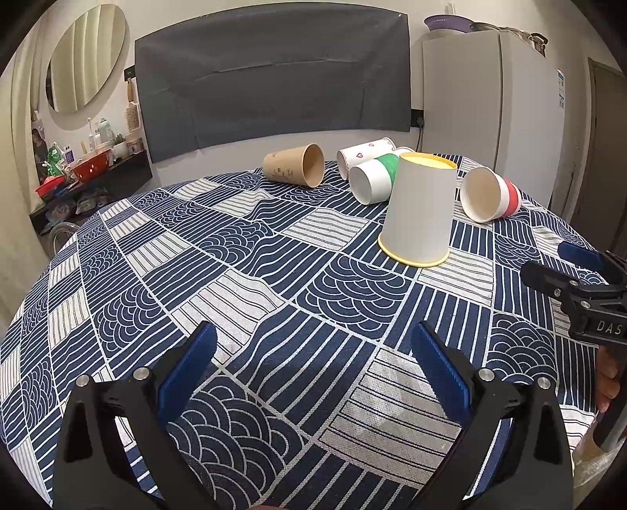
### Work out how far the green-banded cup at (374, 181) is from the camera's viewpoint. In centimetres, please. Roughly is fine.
Maybe 28 centimetres.

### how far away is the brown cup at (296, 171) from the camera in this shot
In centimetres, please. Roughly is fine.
It's 34 centimetres away.

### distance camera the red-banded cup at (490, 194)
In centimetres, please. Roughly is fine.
Roughly 24 centimetres from the viewpoint.

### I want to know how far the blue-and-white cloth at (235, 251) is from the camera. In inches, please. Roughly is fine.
9 inches, roughly.

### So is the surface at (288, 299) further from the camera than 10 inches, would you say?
no

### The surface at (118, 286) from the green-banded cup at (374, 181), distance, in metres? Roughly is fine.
My estimate is 0.33 metres.

